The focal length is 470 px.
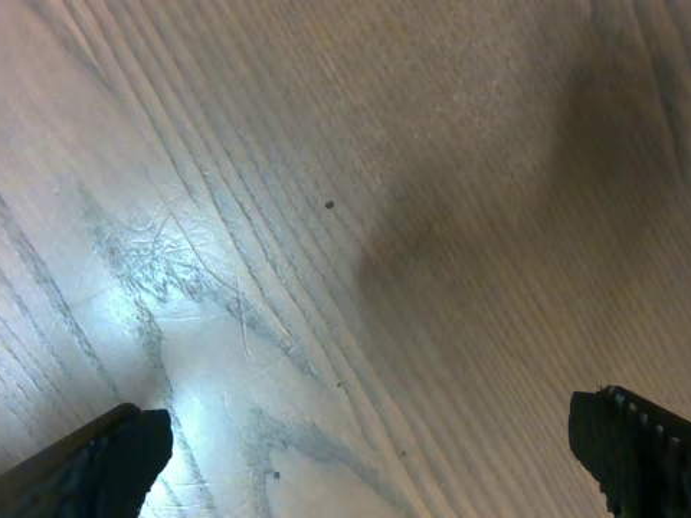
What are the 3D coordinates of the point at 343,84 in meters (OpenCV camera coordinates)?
(-0.001, -0.073, 0.194)

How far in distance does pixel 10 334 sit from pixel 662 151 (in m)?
0.293

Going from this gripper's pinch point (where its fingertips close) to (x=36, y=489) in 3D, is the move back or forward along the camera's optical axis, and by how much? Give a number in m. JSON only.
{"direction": "back", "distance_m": 0.029}

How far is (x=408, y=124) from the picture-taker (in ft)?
0.642

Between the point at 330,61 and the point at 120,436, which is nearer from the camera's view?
the point at 120,436

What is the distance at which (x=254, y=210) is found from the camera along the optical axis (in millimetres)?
200

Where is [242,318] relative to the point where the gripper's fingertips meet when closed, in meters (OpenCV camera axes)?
(-0.047, -0.008, 0.109)

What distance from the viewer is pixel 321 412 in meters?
0.209

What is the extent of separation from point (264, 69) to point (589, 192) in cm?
14.8

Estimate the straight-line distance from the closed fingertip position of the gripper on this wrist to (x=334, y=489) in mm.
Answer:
138

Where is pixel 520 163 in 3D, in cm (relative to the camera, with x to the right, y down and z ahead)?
(7.5, -4.1, 19.7)

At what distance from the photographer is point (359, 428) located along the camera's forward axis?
209 millimetres

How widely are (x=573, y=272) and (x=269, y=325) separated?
0.135m

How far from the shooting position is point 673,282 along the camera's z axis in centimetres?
20.1

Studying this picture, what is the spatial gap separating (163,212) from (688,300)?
23.4cm

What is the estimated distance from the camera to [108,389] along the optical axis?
0.208m

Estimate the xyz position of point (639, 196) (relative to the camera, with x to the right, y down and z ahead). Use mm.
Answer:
(129, -27, 197)

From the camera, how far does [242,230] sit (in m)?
0.201

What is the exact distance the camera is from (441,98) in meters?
0.194

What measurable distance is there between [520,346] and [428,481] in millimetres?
75

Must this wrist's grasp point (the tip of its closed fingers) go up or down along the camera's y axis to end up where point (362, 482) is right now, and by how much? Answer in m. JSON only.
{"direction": "down", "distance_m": 0.068}

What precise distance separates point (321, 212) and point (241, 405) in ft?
0.303

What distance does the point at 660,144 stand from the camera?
195 millimetres
